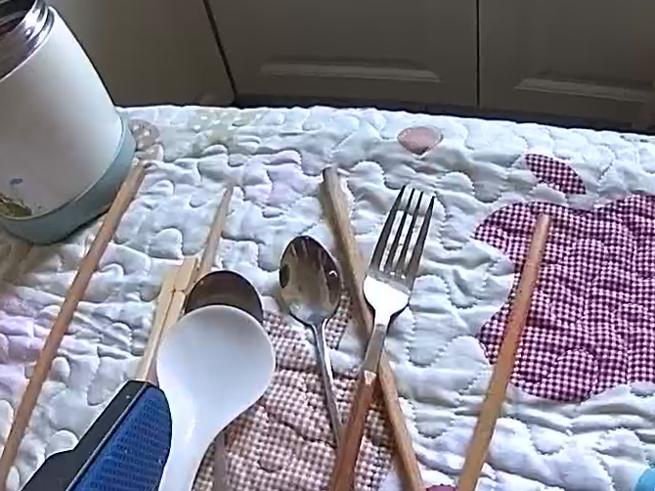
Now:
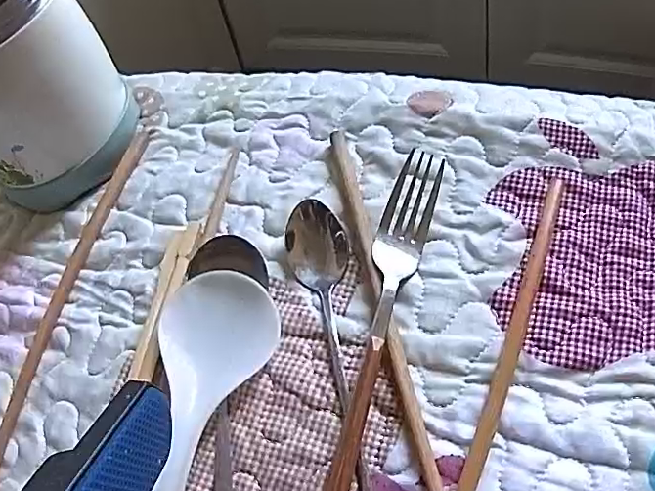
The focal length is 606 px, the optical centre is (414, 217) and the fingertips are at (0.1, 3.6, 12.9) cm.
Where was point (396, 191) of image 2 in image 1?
[388, 227]
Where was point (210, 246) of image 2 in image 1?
[207, 282]
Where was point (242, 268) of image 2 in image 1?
[238, 303]
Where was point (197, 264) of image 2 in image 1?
[194, 299]
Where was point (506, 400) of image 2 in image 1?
[495, 431]
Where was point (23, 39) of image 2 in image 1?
[22, 74]
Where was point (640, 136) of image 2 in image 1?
[626, 170]
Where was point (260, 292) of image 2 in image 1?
[255, 326]
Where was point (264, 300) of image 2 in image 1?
[259, 334]
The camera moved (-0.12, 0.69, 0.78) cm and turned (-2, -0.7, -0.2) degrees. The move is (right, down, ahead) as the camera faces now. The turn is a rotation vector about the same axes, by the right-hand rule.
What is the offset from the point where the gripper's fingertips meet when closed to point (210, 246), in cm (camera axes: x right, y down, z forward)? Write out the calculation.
Match in image 1: (207, 282)
Lens distortion: small
Corrected for the turn = (207, 282) rotated by (2, 0.7, 0.2) degrees = (216, 260)
Shift in y = 260 - 246 = 14 px
Pixels from centre = 260 - 217 = 43 px
Depth = (focal length × move down - pixels from centre × move ahead) / shift = (606 × 0.69 - 43 × 0.78) / 14 = (418.14 - 33.54) / 14 = 384.6 / 14 = 27.5 cm
Right of the camera ≈ -9.6 cm
Down from the camera ≈ 1.4 cm
From the fingertips = (right, down, depth) - fingertips = (-9.6, 1.4, 27.5) - (0.1, 3.6, 12.9) = (-9.7, -2.2, 14.6) cm
Between the fingers? no
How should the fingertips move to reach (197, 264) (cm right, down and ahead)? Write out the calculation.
Match in image 1: (194, 299)
Lens distortion: too large to triangulate
Estimated depth ≈ 26.7 cm
Right of the camera ≈ -10.0 cm
Down from the camera ≈ 2.2 cm
From the fingertips = (right, down, depth) - fingertips = (-10.0, 2.2, 26.7) - (0.1, 3.6, 12.9) = (-10.1, -1.4, 13.8) cm
Between the fingers? no
